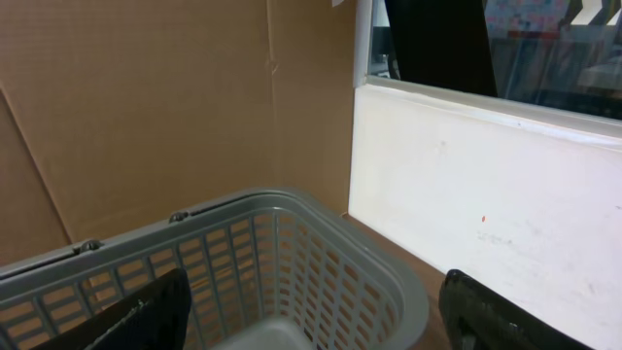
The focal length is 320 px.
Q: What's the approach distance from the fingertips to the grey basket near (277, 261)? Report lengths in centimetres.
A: 31.4
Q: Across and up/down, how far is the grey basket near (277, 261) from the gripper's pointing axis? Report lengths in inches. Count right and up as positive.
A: [-2.2, -10.5]
